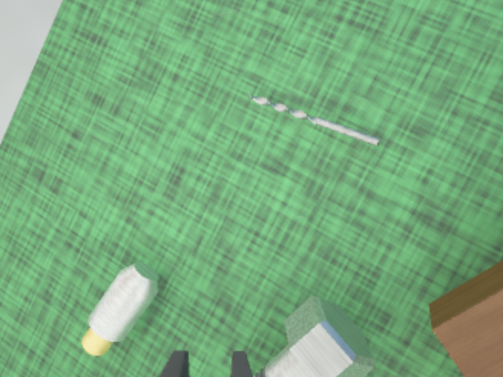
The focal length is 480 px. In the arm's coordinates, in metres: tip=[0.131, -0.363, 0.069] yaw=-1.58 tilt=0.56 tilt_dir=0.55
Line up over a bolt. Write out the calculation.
Bolt: pixel (315, 357)
Going straight down, the gripper lands at: (308, 286)
Gap right in the picture ≈ 0.010 m
Gap up in the picture ≈ -0.020 m
Picture right, in the arm's axes = (cos(yaw), sin(yaw)) = (cos(-1.58), sin(-1.58)) = (-0.009, -1.000)
Picture up, in the arm's axes = (-sin(yaw), cos(yaw)) = (1.000, -0.009)
Move = gap right · picture right + gap up · picture up = 0.010 · (-0.009, -1.000) + (-0.020) · (1.000, -0.009) = (-0.020, -0.010) m
New position = tip + move = (0.131, -0.363) + (-0.020, -0.010) = (0.111, -0.373) m
Distance to move = √((-0.020)² + (-0.010)²) = 0.022 m
Lined up to begin with (within 0.02 m)? 0.022 ≥ 0.02, so no
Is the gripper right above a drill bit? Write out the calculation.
Drill bit: pixel (319, 121)
Going straight down, the gripper lands at: (308, 286)
Gap right in the picture ≈ 0.004 m
Gap up in the picture ≈ 0.073 m
Picture right, in the arm's axes = (cos(yaw), sin(yaw)) = (cos(-1.58), sin(-1.58)) = (-0.009, -1.000)
Picture up, in the arm's axes = (-sin(yaw), cos(yaw)) = (1.000, -0.009)
Move = gap right · picture right + gap up · picture up = 0.004 · (-0.009, -1.000) + 0.073 · (1.000, -0.009) = (0.073, -0.005) m
New position = tip + move = (0.131, -0.363) + (0.073, -0.005) = (0.204, -0.368) m
Distance to move = √(0.073² + (-0.005)²) = 0.073 m
Lined up (within 0.02 m)? 0.073 ≥ 0.02, so no
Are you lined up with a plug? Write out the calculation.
Plug: pixel (120, 307)
Going straight down, the gripper lands at: (308, 286)
Gap right in the picture ≈ -0.082 m
Gap up in the picture ≈ -0.013 m
Picture right, in the arm's axes = (cos(yaw), sin(yaw)) = (cos(-1.58), sin(-1.58)) = (-0.009, -1.000)
Picture up, in the arm's axes = (-sin(yaw), cos(yaw)) = (1.000, -0.009)
Move = gap right · picture right + gap up · picture up = -0.082 · (-0.009, -1.000) + (-0.013) · (1.000, -0.009) = (-0.012, 0.082) m
New position = tip + move = (0.131, -0.363) + (-0.012, 0.082) = (0.119, -0.281) m
Distance to move = √((-0.012)² + 0.082²) = 0.083 m
Lined up (within 0.02 m)? 0.083 ≥ 0.02, so no
